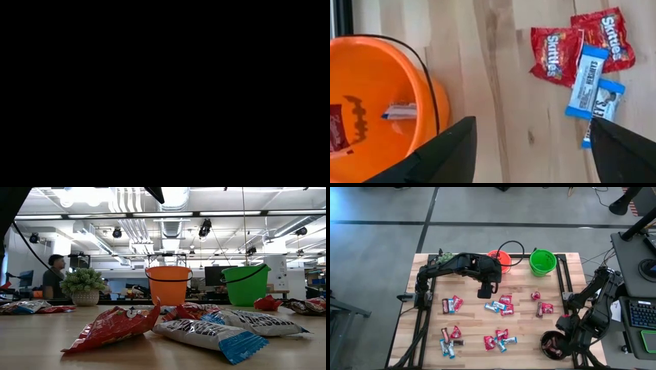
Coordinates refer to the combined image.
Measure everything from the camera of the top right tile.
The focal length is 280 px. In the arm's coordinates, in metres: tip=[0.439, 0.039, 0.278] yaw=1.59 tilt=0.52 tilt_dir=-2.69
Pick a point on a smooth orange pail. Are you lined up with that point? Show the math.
Smooth orange pail: at (361, 117)
Where the gripper would land: (566, 119)
Gap right in the image ~ -0.282 m
Gap up in the image ~ 0.004 m
Image right, in the arm's axes = (cos(yaw), sin(yaw)) = (cos(1.59), sin(1.59)) = (-0.019, 1.000)
Image up, in the arm's axes = (-sin(yaw), cos(yaw)) = (-1.000, -0.019)
Move = gap right * image right + gap up * image up = -0.282 * (-0.019, 1.000) + 0.004 * (-1.000, -0.019) = (0.001, -0.282) m
Target = tip + move = (0.439, 0.039) + (0.001, -0.282) = (0.440, -0.243) m
Distance to move = sqrt(0.001**2 + (-0.282)**2) = 0.282 m
Lined up (within 0.02 m)? 0.282 >= 0.02, so no
